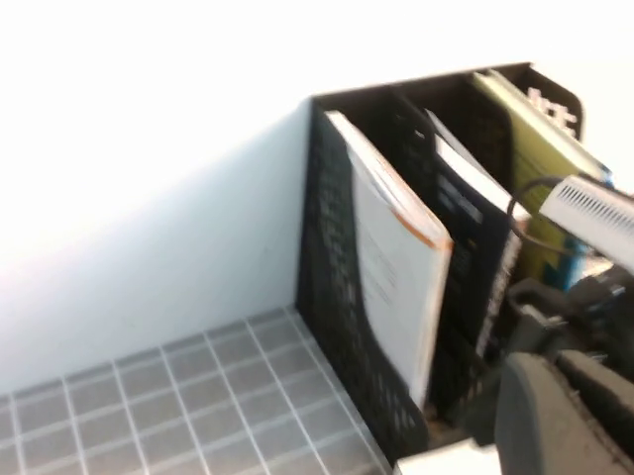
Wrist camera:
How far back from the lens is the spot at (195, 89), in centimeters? 48.5cm.
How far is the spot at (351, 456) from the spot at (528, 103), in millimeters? 358mm.
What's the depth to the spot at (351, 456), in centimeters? 56.3cm.
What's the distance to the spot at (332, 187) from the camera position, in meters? 0.530m.
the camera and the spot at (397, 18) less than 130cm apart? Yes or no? Yes.
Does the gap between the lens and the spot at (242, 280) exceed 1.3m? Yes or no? No.
